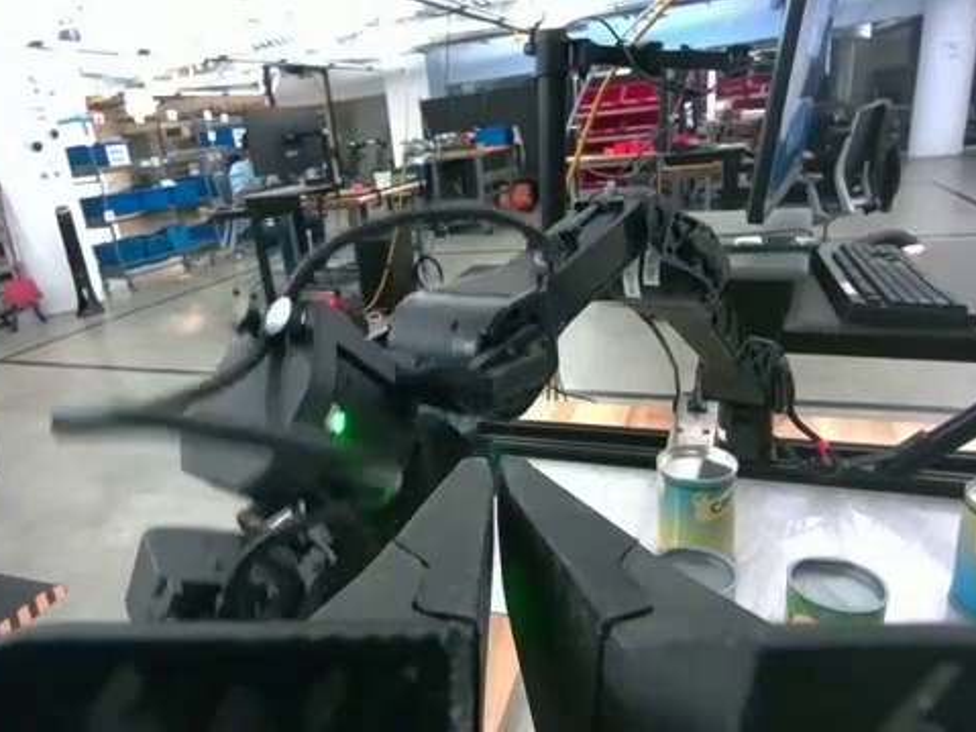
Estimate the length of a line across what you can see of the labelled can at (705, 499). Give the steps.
True span ≈ 5.8 cm
Opposite edges: (661, 498), (732, 501)
Span in the image = √((732 - 661)² + (501 - 498)²) = 71 px
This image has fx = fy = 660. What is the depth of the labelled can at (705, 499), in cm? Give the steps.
Distance = focal length · true span / span in the image = 660 · 5.8 / 71 = 53.9 cm
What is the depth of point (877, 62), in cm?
509.2
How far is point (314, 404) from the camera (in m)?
0.241
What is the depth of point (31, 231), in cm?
554.1
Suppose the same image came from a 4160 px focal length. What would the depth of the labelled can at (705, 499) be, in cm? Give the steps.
Distance = focal length · true span / span in the image = 4160 · 5.8 / 71 = 339.8 cm
